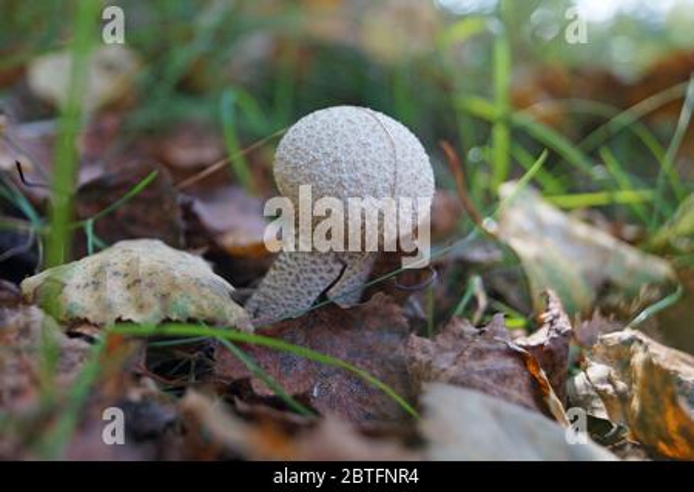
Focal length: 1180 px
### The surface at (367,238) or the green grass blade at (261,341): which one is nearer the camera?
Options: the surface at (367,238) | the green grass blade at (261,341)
the green grass blade at (261,341)

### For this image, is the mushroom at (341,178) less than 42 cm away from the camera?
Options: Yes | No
Yes

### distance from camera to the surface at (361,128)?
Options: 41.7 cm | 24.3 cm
24.3 cm

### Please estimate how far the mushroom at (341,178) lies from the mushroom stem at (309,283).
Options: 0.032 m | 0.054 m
0.032 m

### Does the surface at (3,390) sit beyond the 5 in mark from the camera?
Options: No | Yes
Yes

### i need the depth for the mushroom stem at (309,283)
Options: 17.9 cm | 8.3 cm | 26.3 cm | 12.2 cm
26.3 cm

